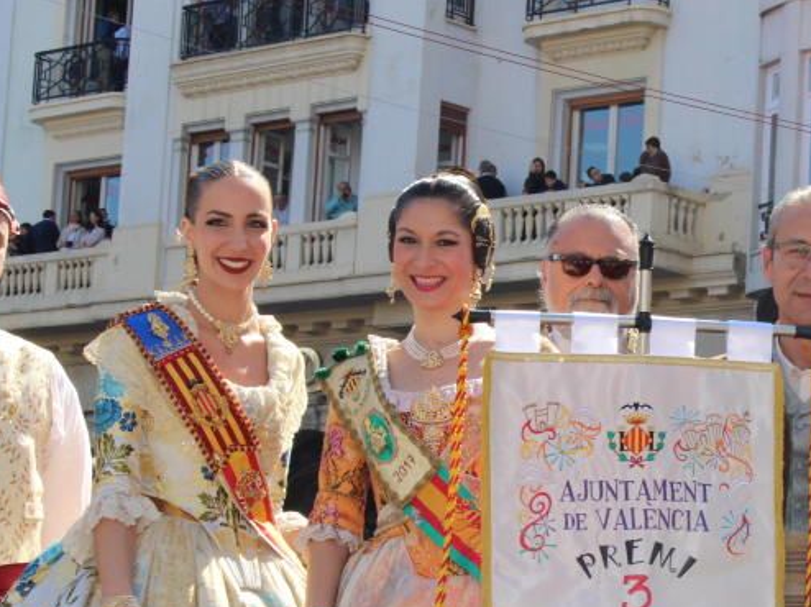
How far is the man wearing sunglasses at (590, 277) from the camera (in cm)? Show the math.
Endpoints: (571, 207), (568, 352)
Physical size ~ 36.6 cm
Apparent size = sqrt((571 - 568)**2 + (352 - 207)**2) = 145 px
Focal length ~ 2240 px
Distance from the camera = focal length * physical size / apparent size = 2240 * 36.6 / 145 = 565.4 cm
